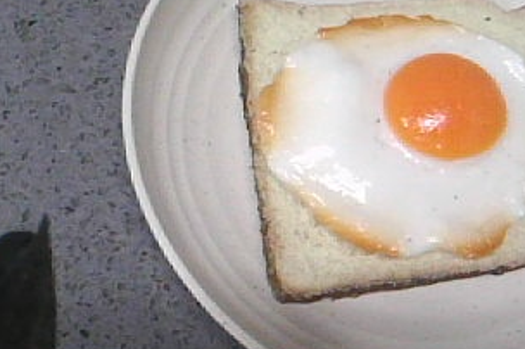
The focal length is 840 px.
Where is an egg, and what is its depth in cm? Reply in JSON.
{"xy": [408, 126], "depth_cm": 27.9}
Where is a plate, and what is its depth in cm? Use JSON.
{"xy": [477, 348], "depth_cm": 26.9}
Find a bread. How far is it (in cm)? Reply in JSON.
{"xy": [316, 265], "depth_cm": 26.2}
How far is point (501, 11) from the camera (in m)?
0.318
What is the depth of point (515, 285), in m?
0.285
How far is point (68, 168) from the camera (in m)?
0.283
